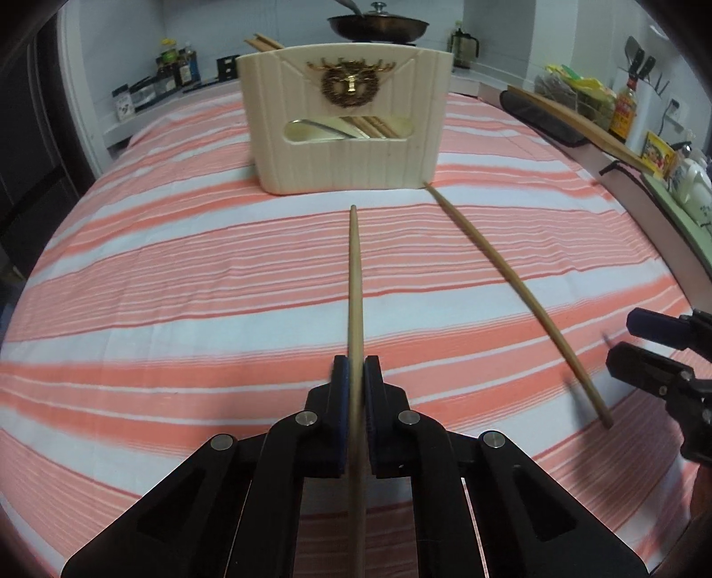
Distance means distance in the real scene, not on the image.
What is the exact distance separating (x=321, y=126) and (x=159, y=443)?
8.81 inches

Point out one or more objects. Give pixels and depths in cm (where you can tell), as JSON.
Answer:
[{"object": "cream utensil holder", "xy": [345, 119], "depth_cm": 16.8}, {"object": "cloth", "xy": [177, 266], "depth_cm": 17.0}, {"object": "slim wooden chopstick", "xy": [354, 284], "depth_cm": 15.6}, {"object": "wooden board", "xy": [578, 124]}, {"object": "lidded dark wok", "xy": [378, 26]}]

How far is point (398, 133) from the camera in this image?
180 mm

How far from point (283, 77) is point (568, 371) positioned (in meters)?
0.258

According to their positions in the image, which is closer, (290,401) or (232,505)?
(232,505)

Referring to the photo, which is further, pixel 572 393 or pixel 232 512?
pixel 572 393

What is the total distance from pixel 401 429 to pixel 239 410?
0.268 feet

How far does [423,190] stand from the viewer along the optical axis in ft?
0.720

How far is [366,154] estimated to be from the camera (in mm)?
192

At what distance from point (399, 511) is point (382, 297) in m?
0.110

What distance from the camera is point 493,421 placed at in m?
0.109

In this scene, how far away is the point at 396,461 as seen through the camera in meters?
0.062

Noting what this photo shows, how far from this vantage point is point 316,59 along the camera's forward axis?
12.8 centimetres

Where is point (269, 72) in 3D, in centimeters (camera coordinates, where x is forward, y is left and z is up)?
(13.2, 5.5, 14.8)

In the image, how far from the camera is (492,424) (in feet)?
0.353

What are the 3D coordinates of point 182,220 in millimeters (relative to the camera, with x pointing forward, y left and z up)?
(202, 150, 65)

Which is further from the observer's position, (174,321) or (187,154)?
(187,154)

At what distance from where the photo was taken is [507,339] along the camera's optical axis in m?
0.135
